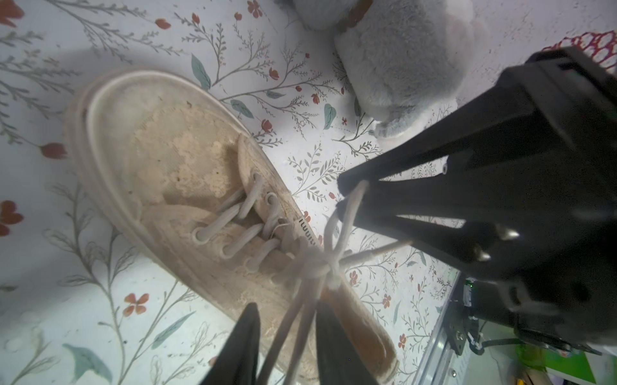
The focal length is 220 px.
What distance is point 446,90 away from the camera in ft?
0.67

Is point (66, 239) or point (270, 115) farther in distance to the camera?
point (270, 115)

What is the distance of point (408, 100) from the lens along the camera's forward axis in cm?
22.2

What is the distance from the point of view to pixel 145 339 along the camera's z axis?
135 millimetres

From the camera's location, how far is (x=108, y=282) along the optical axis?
12.8cm

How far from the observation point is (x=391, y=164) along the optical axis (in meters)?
0.11

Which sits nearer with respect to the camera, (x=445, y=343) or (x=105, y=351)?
(x=105, y=351)

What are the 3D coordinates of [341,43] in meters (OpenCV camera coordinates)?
(0.054, -0.156, 0.243)

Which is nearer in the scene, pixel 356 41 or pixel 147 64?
pixel 147 64

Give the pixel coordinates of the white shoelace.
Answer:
(313, 266)

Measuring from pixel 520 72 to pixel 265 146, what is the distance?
0.16m

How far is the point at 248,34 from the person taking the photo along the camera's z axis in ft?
0.64

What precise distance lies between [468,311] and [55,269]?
1.823 ft

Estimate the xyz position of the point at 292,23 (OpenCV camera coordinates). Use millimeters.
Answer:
(-1, -162, 223)

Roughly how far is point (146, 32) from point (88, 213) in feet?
0.39

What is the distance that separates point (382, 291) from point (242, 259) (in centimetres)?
23.0

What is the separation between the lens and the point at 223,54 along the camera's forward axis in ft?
0.59

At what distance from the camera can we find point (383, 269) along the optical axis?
0.913 ft
